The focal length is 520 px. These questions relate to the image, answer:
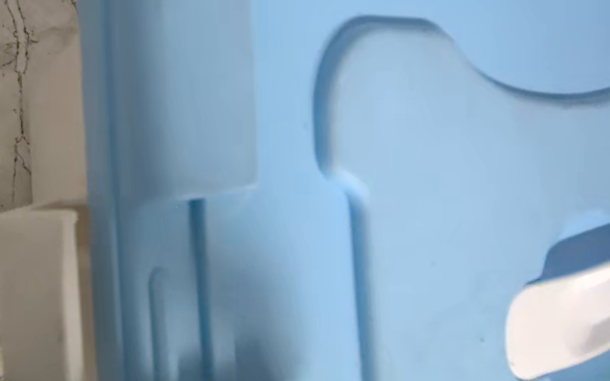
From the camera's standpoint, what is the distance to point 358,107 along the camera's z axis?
119mm

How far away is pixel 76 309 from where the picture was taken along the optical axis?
80 mm

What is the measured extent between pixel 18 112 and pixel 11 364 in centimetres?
17.4

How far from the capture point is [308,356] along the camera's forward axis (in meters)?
0.110

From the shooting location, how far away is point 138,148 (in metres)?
0.081

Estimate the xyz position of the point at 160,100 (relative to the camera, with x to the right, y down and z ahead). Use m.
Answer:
(-0.024, -0.014, 0.082)

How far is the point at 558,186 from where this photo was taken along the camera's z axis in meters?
0.180

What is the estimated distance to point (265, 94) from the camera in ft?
0.326

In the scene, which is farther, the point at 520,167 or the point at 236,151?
the point at 520,167

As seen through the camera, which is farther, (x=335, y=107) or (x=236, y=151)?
(x=335, y=107)

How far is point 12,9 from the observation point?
217mm

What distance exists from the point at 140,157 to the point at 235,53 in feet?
0.082

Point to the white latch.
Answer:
[44,293]

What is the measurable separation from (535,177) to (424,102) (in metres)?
0.053

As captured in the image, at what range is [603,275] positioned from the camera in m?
0.191

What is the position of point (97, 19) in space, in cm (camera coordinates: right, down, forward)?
(-3.5, -2.7, 8.1)

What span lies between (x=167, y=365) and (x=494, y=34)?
0.121 m

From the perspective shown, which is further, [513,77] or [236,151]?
[513,77]
